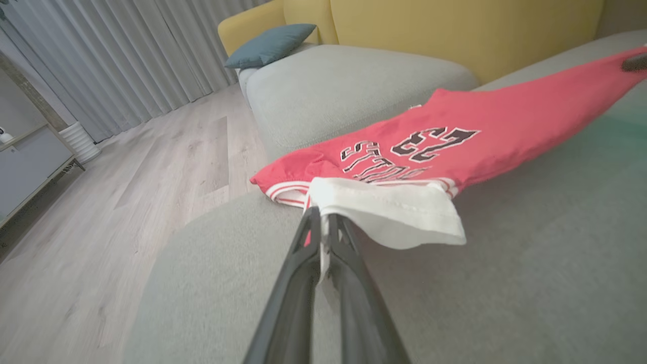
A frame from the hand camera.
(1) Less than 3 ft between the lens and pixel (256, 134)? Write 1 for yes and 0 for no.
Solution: 0
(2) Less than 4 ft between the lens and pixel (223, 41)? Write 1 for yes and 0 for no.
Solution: 0
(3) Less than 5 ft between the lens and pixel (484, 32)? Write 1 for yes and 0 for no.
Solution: 1
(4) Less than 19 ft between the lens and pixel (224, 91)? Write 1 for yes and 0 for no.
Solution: 1
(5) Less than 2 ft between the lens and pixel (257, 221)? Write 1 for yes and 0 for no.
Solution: 1
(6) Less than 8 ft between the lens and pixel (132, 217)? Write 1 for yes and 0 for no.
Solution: 1
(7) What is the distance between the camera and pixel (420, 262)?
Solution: 0.7 ft
